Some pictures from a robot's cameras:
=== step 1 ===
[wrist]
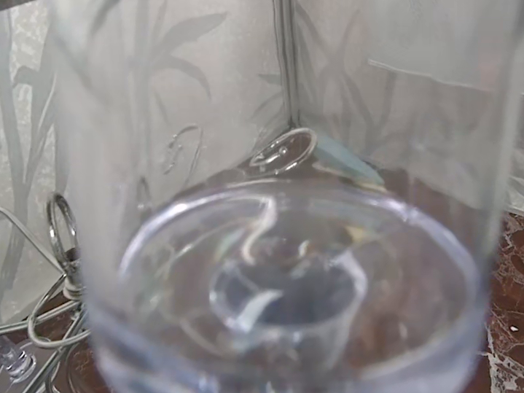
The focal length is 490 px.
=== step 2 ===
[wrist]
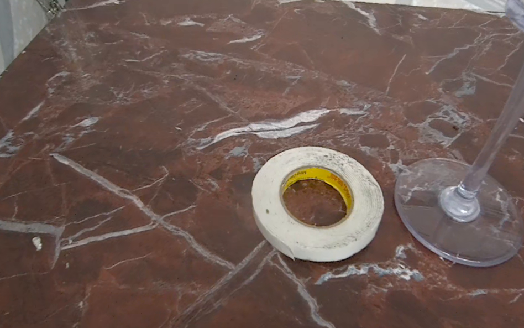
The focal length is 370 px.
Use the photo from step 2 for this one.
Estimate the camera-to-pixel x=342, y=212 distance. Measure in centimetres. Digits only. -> 21.5
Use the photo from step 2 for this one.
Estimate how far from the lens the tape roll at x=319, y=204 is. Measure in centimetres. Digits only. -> 21.8
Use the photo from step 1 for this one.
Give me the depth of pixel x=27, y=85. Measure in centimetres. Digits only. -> 63.8
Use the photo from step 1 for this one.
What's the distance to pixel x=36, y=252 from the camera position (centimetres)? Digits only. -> 72.0
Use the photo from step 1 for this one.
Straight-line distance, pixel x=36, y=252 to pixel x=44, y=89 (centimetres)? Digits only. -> 21.7
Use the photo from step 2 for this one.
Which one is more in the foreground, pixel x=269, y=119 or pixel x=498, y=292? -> pixel x=498, y=292
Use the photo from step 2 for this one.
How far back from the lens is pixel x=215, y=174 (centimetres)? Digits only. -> 23.2
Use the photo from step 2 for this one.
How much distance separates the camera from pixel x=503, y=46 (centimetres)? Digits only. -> 33.5
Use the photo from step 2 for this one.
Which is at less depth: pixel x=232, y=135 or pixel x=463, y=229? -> pixel x=463, y=229
